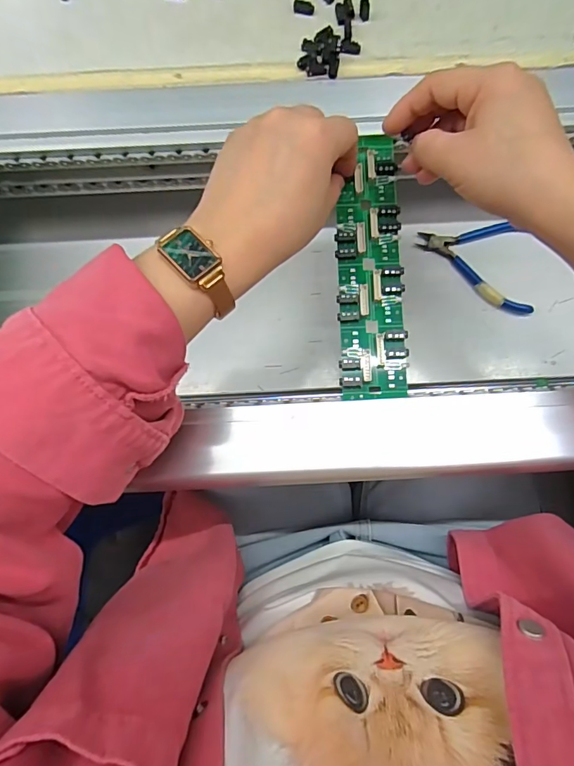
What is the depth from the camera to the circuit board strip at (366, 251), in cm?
31.2
